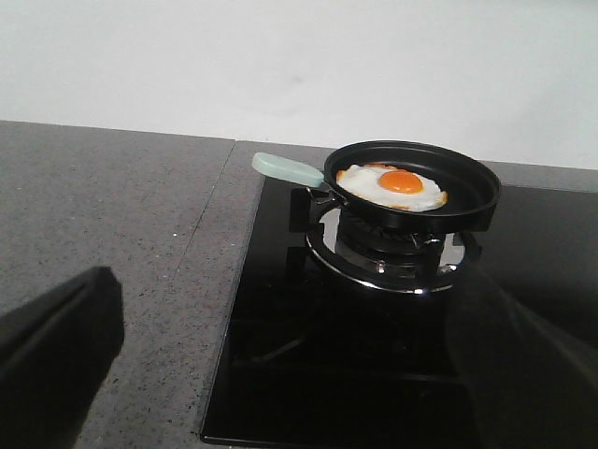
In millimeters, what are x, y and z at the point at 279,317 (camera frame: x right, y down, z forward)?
(-16, 93, 377)

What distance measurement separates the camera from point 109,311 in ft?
0.29

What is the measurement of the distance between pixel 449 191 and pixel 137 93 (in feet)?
1.58

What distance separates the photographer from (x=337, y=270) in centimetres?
42.8

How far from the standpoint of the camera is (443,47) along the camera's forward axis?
0.65 meters

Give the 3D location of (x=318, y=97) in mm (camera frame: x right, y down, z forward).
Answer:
(28, -160, 693)

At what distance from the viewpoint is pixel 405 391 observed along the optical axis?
0.32 m

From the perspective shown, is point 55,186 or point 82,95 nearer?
point 55,186

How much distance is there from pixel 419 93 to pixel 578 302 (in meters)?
0.37

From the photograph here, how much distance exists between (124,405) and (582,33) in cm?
70.6

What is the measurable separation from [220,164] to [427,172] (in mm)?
287

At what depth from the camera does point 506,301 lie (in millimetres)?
84

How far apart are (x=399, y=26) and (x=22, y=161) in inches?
21.04

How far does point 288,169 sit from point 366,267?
0.413 feet

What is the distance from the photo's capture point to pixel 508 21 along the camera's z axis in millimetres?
631

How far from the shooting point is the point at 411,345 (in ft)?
1.18

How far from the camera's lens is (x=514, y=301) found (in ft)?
0.27

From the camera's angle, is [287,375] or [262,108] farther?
[262,108]

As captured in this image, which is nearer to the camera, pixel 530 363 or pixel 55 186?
pixel 530 363

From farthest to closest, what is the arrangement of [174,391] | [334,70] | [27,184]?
1. [334,70]
2. [27,184]
3. [174,391]

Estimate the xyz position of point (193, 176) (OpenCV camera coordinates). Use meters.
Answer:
(-0.139, -0.036, 0.603)

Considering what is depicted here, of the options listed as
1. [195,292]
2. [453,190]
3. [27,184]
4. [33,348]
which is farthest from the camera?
[27,184]

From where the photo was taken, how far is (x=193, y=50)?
66.2cm
